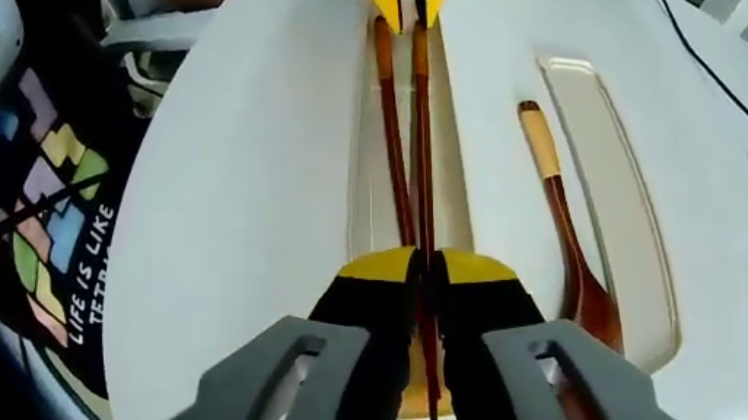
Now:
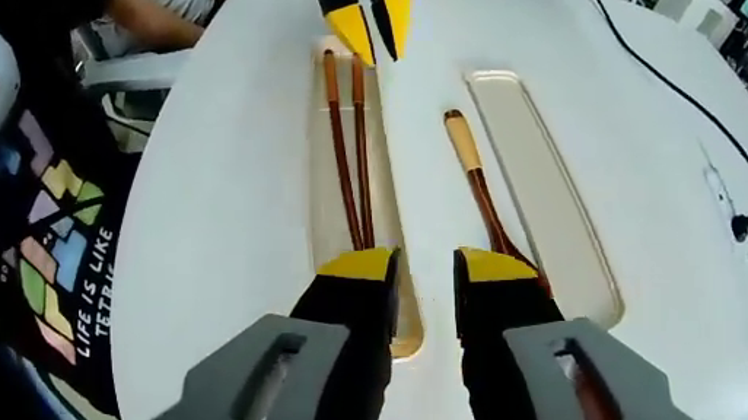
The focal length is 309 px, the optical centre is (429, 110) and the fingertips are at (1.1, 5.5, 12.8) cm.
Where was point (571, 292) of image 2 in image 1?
[636, 323]
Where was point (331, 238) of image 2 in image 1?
[376, 234]
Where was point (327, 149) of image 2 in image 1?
[377, 133]
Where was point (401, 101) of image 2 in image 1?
[469, 85]
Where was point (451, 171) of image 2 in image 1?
[526, 173]
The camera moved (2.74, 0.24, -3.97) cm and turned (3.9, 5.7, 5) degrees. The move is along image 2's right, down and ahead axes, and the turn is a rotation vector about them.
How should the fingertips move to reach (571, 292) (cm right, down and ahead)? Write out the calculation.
In image 1: (636, 323)
Lens distortion: too large to triangulate
Depth by eye ≈ 16.1 cm
Right of the camera ≈ 9.4 cm
Down from the camera ≈ 12.0 cm
From the fingertips = (right, down, depth) − fingertips = (9.4, 12.0, 16.1) − (1.1, 5.5, 12.8) = (8.3, 6.5, 3.3) cm
If I closed now, would that point be between the fingertips? no
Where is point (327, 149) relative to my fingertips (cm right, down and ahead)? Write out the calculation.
In image 1: (377, 133)
Lens distortion: too large to triangulate
Depth by eye ≈ 20.4 cm
Right of the camera ≈ -7.0 cm
Down from the camera ≈ 2.7 cm
From the fingertips = (right, down, depth) − fingertips = (-7.0, 2.7, 20.4) − (1.1, 5.5, 12.8) = (-8.1, -2.8, 7.6) cm
If I closed now, would that point be between the fingertips? no
